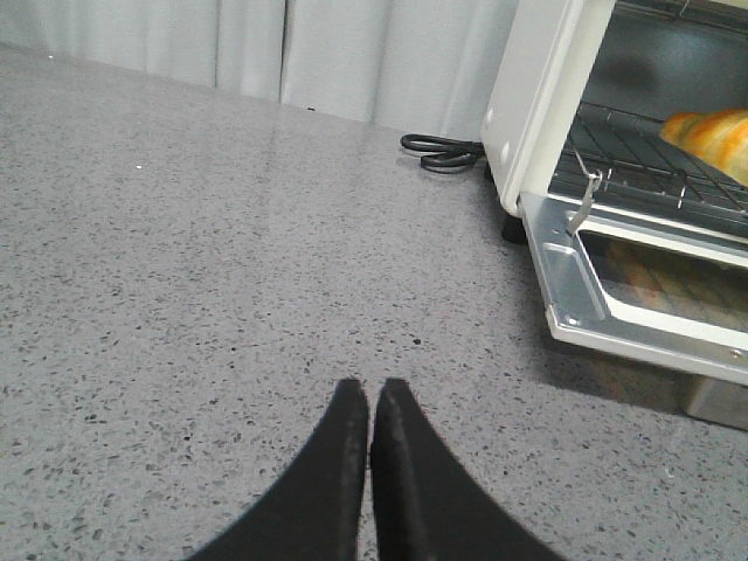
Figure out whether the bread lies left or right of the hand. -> The bread? right.
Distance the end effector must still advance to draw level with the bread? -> Estimated 11.3 inches.
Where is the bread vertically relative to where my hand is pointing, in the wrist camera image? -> 0.4 inches up.
